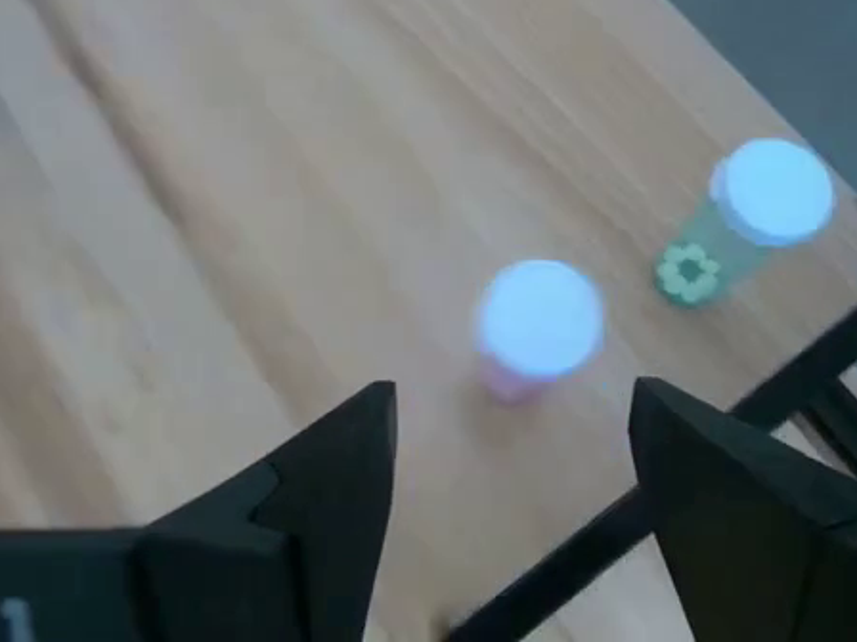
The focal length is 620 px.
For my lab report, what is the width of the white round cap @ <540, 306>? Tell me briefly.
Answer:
28 mm or so.
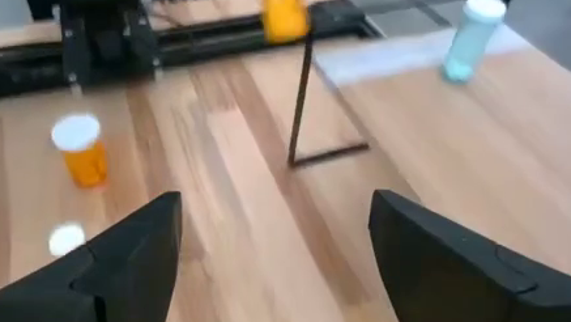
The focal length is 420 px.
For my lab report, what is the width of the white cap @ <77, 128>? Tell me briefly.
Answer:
47 mm or so.
